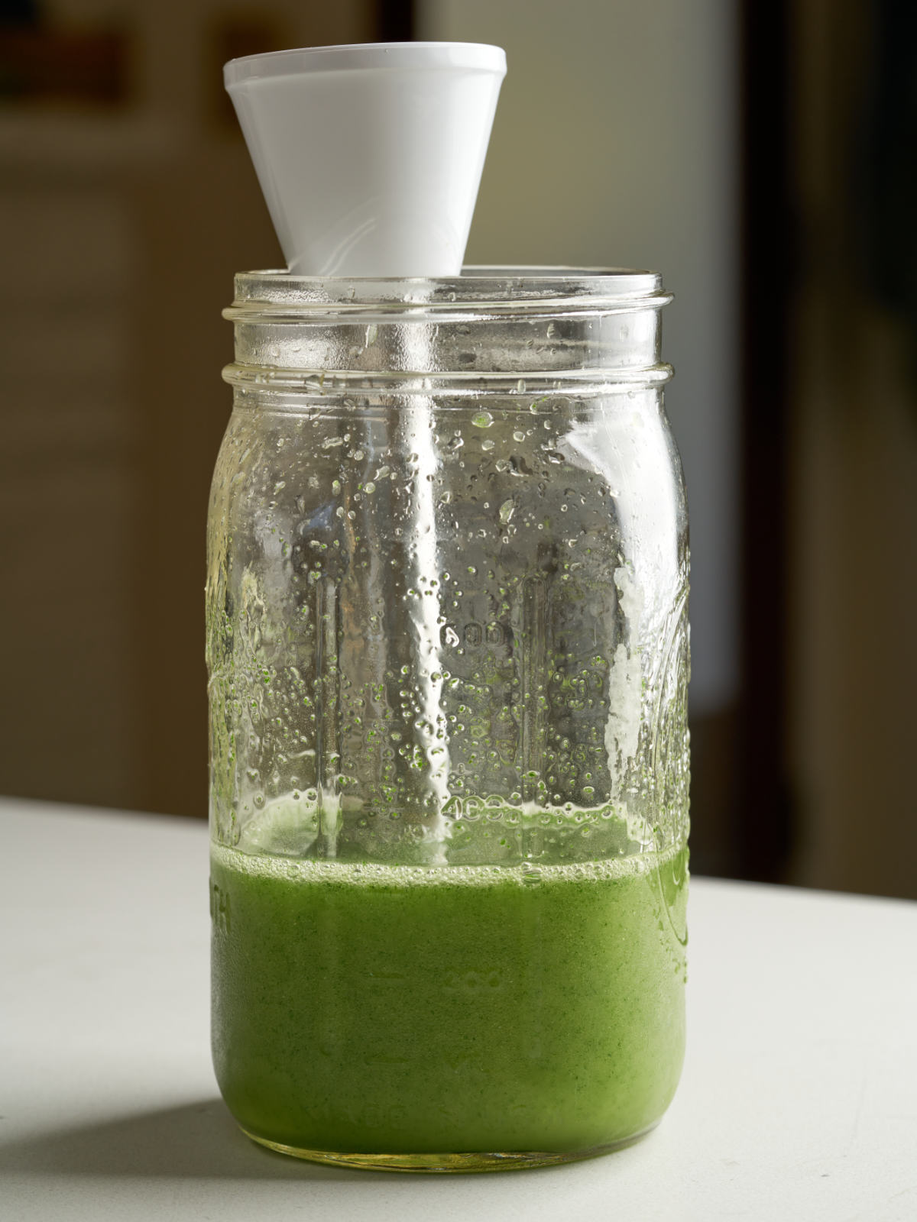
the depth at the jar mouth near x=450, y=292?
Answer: Somewhere near 48.9 centimeters.
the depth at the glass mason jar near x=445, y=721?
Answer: Somewhere near 50.5 centimeters.
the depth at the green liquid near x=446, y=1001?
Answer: Somewhere near 49.1 centimeters.
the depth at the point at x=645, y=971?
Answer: Somewhere near 50.8 centimeters.
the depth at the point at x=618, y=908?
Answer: Somewhere near 50.2 centimeters.
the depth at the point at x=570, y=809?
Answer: Somewhere near 50.8 centimeters.
